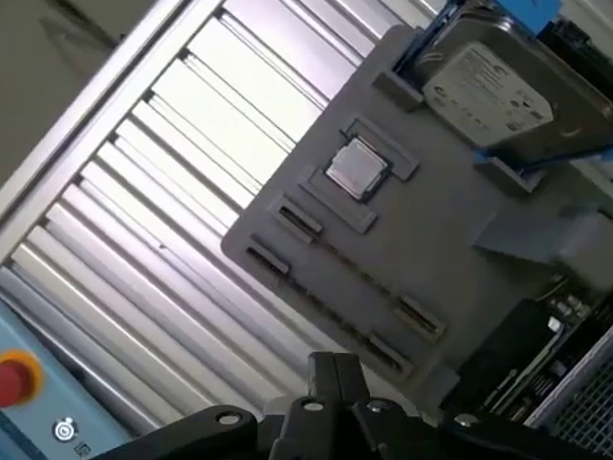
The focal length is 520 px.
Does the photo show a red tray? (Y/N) N
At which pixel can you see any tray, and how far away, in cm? (428, 234), 37.6 centimetres
